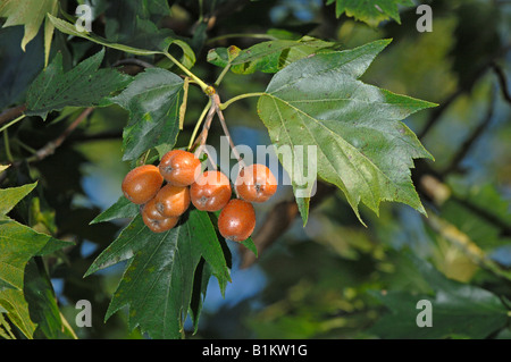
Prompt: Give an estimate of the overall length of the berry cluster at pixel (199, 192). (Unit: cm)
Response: 5.0

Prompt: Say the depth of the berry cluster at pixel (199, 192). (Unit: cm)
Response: 30.3

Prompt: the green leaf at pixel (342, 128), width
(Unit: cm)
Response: 6.8

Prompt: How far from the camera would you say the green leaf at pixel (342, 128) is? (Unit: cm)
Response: 30.9

